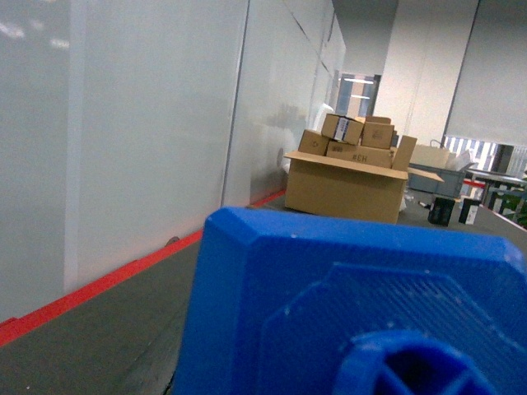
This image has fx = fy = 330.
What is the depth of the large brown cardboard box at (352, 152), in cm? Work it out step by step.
True size ~ 27.1 cm
Edge pixels: (327, 148), (392, 159)
Size in the image = sqrt((392 - 327)**2 + (159 - 148)**2) = 66 px
Distance = focal length * true size / size in the image = 330 * 27.1 / 66 = 135.5 cm
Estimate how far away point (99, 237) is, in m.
0.679
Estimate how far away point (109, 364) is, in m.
0.457
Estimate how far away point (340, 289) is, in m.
0.072
